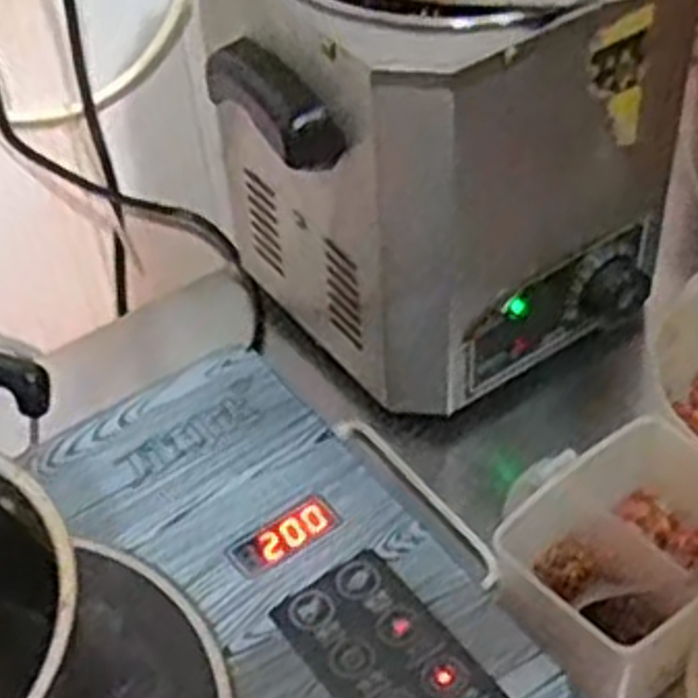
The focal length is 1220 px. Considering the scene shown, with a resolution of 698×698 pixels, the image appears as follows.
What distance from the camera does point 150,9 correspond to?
2.711 feet

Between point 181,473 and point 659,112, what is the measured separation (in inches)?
12.90

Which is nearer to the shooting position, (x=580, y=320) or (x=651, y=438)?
(x=651, y=438)

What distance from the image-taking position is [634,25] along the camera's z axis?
60.5 cm

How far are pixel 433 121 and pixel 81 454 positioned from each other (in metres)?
0.25

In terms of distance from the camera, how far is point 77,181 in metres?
0.82

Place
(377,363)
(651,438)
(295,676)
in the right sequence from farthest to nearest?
(377,363) > (651,438) > (295,676)

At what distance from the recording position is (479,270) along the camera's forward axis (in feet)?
2.15

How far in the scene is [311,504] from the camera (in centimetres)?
60.8

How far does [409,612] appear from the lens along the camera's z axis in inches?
21.97

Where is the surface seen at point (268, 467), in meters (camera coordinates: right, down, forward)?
(-0.041, 0.061, 0.629)

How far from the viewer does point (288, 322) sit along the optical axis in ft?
2.59

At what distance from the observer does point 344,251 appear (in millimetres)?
667

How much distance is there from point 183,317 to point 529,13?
1.346ft

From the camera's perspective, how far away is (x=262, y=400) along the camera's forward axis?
0.66 metres

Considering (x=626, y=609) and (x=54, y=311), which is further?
(x=54, y=311)

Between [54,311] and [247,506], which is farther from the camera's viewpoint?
[54,311]

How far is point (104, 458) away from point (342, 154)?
20.0cm

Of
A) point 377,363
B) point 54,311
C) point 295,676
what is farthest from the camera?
point 54,311

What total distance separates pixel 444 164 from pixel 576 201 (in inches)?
4.79

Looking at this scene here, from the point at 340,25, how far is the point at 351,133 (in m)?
0.06

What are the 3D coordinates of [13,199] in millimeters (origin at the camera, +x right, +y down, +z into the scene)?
(-219, -97, 816)

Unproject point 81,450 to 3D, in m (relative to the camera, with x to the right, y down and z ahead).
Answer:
(-0.140, 0.054, 0.650)
